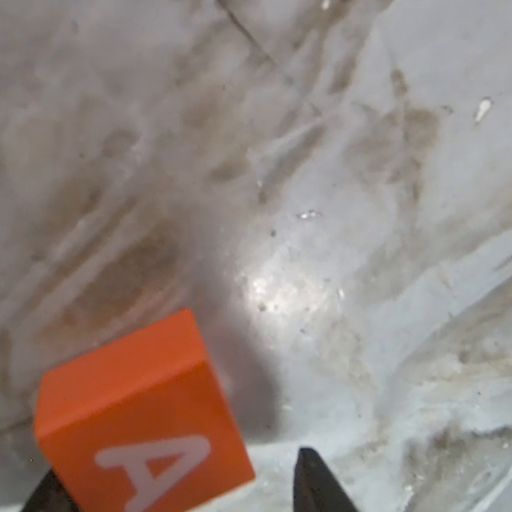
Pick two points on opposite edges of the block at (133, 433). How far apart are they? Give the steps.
Actual size ≈ 3.0 cm
Endpoints: (55, 470), (222, 392)
Apparent size = √((222 - 55)² + (470 - 392)²) = 184 px
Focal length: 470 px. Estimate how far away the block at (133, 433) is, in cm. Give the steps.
Depth = focal length × actual size / apparent size = 470 × 3.0 / 184 = 7.7 cm
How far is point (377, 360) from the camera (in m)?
0.101
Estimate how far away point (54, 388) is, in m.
0.081
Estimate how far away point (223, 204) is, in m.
0.083
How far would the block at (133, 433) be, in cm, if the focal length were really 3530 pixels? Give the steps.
Depth = focal length × actual size / apparent size = 3530 × 3.0 / 184 = 57.6 cm
